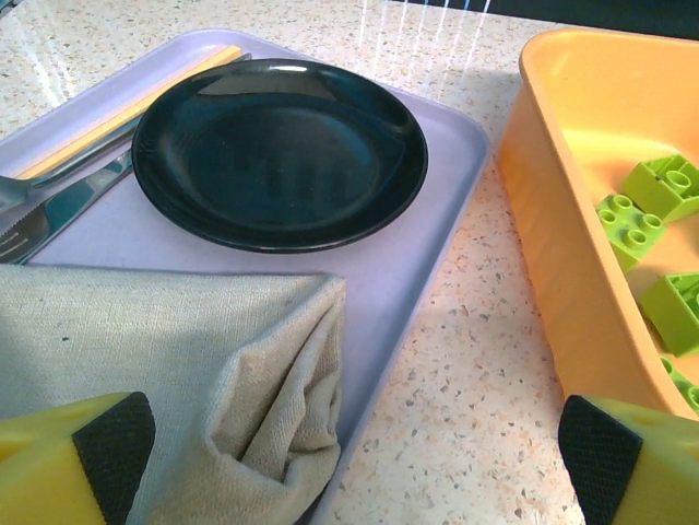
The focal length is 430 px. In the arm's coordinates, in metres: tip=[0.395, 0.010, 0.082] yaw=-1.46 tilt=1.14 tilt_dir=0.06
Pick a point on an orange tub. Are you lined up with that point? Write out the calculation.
Orange tub: pixel (546, 241)
Where the gripper would land if lowered vertically: (335, 473)
Gap right in the image ≈ 0.087 m
Gap up in the image ≈ 0.091 m
Image right, in the arm's axes = (cos(yaw), sin(yaw)) = (cos(-1.46), sin(-1.46)) = (0.111, -0.994)
Image up, in the arm's axes = (-sin(yaw), cos(yaw)) = (0.994, 0.111)
Move = gap right × image right + gap up × image up = 0.087 × (0.111, -0.994) + 0.091 × (0.994, 0.111) = (0.100, -0.076) m
Target = tip + move = (0.395, 0.010) + (0.100, -0.076) = (0.495, -0.066) m
Distance to move = √(0.100² + (-0.076)²) = 0.126 m
Lined up (within 0.02 m)? 0.126 ≥ 0.02, so no
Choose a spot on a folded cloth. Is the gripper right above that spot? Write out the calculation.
Folded cloth: pixel (186, 361)
Where the gripper would land if lowered vertically: (335, 473)
Gap right in the image ≈ -0.055 m
Gap up in the image ≈ 0.034 m
Image right, in the arm's axes = (cos(yaw), sin(yaw)) = (cos(-1.46), sin(-1.46)) = (0.111, -0.994)
Image up, in the arm's axes = (-sin(yaw), cos(yaw)) = (0.994, 0.111)
Move = gap right × image right + gap up × image up = -0.055 × (0.111, -0.994) + 0.034 × (0.994, 0.111) = (0.028, 0.058) m
Target = tip + move = (0.395, 0.010) + (0.028, 0.058) = (0.423, 0.068) m
Distance to move = √(0.028² + 0.058²) = 0.064 m
Lined up (within 0.02 m)? 0.064 ≥ 0.02, so no
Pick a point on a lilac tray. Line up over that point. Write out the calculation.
Lilac tray: pixel (442, 175)
Where the gripper would land if lowered vertically: (335, 473)
Gap right in the image ≈ 0.057 m
Gap up in the image ≈ 0.163 m
Image right, in the arm's axes = (cos(yaw), sin(yaw)) = (cos(-1.46), sin(-1.46)) = (0.111, -0.994)
Image up, in the arm's axes = (-sin(yaw), cos(yaw)) = (0.994, 0.111)
Move = gap right × image right + gap up × image up = 0.057 × (0.111, -0.994) + 0.163 × (0.994, 0.111) = (0.168, -0.039) m
Target = tip + move = (0.395, 0.010) + (0.168, -0.039) = (0.563, -0.029) m
Distance to move = √(0.168² + (-0.039)²) = 0.172 m
Already lined up (within 0.02 m)? 0.172 ≥ 0.02, so no
